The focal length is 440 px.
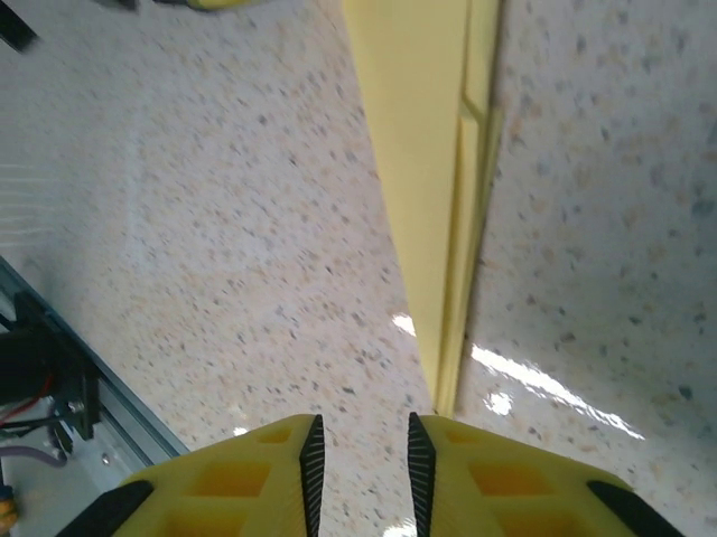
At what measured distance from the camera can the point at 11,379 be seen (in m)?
0.36

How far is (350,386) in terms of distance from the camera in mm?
162

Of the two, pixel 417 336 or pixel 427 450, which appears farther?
pixel 417 336

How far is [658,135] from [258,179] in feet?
0.45

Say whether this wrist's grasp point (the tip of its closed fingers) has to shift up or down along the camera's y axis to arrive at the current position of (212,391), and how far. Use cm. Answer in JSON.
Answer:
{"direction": "down", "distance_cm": 2.7}

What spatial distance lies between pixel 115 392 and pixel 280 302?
220 millimetres

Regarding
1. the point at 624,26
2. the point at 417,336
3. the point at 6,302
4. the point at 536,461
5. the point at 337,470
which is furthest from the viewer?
the point at 6,302

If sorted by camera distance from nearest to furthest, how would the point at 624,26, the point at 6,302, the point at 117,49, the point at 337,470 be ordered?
the point at 624,26, the point at 337,470, the point at 117,49, the point at 6,302

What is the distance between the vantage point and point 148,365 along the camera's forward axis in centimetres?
27.7

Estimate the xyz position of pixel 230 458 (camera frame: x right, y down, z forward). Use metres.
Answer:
(-0.021, 0.030, 0.070)

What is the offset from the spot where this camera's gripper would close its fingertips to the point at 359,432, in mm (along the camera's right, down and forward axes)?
(-2, 25, 69)

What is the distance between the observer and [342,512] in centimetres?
17.4

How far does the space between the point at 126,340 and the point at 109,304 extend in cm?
3.2

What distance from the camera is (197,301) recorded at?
0.23 metres

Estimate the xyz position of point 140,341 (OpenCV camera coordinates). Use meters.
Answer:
(-0.142, 0.045, 0.282)

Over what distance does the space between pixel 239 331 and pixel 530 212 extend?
0.472ft

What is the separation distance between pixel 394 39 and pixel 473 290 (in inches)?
3.05

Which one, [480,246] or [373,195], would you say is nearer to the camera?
[480,246]

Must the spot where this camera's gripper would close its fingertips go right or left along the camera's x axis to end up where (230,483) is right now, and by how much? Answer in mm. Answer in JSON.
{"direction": "left", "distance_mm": 23}

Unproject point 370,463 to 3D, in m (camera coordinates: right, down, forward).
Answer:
(0.004, 0.070, 0.161)

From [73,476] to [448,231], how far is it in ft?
1.55

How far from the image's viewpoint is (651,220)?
9.5cm

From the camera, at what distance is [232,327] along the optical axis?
0.684ft

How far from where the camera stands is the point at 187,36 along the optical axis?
20.1cm

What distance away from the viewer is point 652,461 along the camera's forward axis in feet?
0.33

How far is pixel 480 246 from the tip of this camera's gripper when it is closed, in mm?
60

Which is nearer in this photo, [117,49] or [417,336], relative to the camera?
[417,336]
